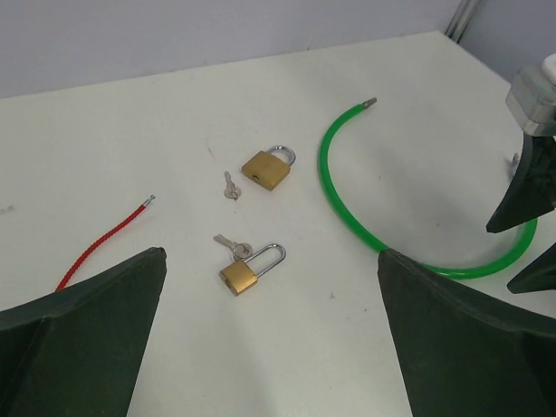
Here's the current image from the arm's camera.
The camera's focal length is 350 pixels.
Point x=16, y=155 lies at roughly 424 mm from the camera.
In this image, the depth of point x=225, y=184 is roughly 432 mm.
Behind point x=405, y=128, at a greater camera distance, sits point x=398, y=23, by 156 mm.
The picture puts point x=473, y=4 at a depth of 719 mm.
